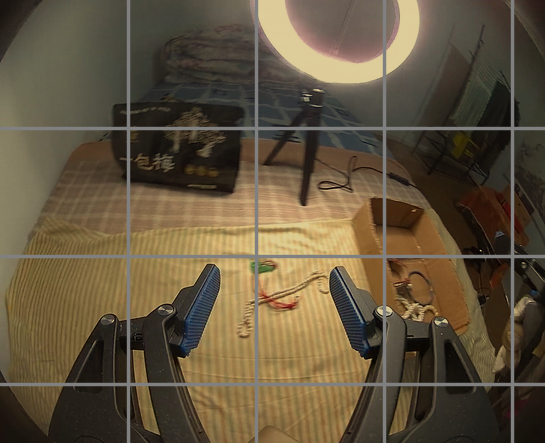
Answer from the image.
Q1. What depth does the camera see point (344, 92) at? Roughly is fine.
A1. around 144 centimeters

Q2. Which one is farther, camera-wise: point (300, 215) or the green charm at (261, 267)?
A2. point (300, 215)

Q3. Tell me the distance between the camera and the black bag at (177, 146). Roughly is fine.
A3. around 29 centimeters

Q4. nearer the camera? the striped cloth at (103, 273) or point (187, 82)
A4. the striped cloth at (103, 273)

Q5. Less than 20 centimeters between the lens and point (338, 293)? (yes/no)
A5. yes

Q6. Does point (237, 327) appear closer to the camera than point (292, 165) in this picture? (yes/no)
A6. yes

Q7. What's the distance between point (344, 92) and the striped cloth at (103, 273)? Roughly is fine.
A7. around 183 centimeters

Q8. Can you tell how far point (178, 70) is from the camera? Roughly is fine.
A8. around 73 centimeters

